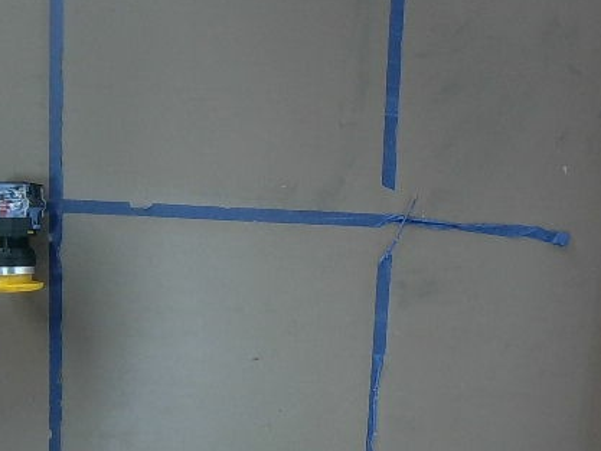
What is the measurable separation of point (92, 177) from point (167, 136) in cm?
6.3

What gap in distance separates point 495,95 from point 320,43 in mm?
129

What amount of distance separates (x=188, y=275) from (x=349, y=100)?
17.4 centimetres

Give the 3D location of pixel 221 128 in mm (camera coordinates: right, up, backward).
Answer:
(-56, 69, -492)

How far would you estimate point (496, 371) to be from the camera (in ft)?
1.595

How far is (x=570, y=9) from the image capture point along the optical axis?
0.470m

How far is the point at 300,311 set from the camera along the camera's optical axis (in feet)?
1.622

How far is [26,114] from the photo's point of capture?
501mm

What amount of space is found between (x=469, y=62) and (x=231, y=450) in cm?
33.5

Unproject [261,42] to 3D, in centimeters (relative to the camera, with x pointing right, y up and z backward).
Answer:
(-2.7, 12.9, -48.7)

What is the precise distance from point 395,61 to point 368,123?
0.155 ft

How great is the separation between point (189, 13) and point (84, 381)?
0.280 m

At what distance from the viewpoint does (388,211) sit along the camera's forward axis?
1.596ft

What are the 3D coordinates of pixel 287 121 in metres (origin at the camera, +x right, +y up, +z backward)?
(-0.009, 0.074, -0.488)

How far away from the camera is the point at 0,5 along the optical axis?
49.8 cm

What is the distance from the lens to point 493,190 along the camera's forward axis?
0.480 m

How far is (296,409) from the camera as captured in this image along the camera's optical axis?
1.635 feet

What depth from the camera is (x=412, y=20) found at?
1.570 ft
